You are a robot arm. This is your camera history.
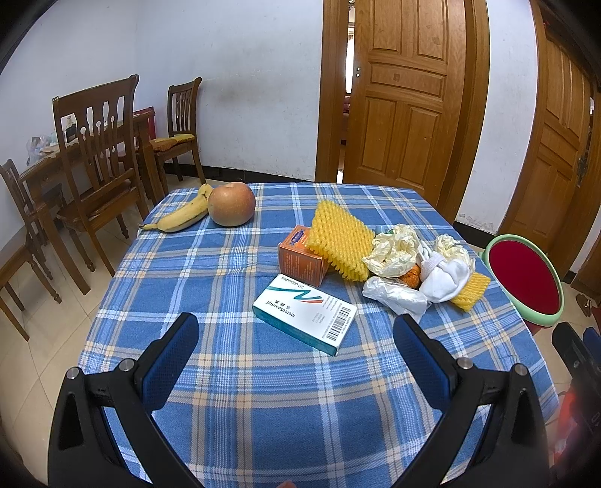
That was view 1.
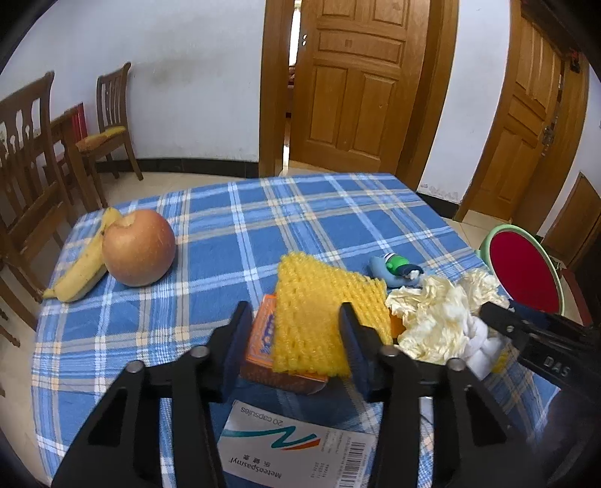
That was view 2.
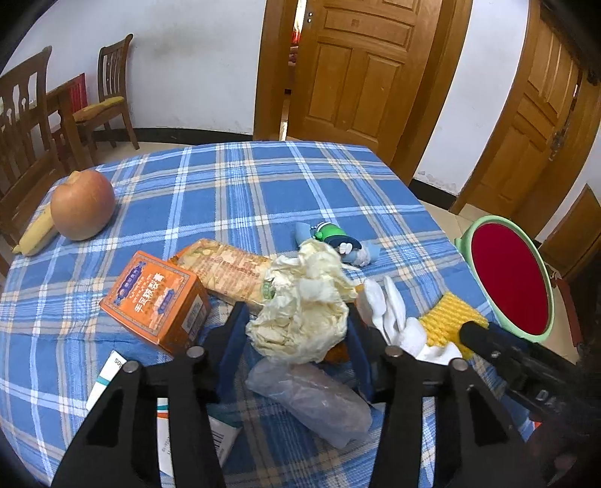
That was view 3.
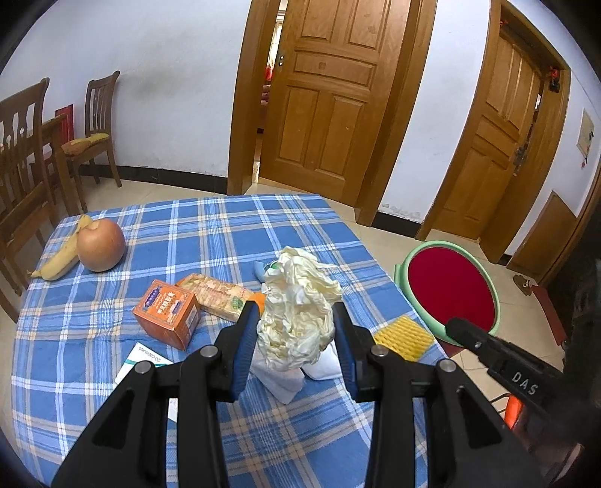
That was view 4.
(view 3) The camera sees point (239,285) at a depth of 14.2 cm.
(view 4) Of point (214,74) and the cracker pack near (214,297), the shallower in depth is the cracker pack near (214,297).
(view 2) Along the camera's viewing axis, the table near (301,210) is 28.7 cm out.
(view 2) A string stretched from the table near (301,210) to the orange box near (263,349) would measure 20.5 cm.
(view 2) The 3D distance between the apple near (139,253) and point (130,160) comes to 167.1 cm.
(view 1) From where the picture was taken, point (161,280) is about 25.2 cm away.
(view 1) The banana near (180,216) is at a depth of 32.2 cm.
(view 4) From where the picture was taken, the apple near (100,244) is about 20.6 cm away.
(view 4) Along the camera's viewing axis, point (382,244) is 138.8 cm out.
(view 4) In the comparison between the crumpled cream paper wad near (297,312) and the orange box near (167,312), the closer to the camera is the crumpled cream paper wad.
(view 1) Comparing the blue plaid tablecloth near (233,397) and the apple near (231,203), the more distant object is the apple.
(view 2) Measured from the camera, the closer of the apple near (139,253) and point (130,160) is the apple near (139,253).
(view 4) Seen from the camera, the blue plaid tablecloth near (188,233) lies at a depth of 32.3 cm.
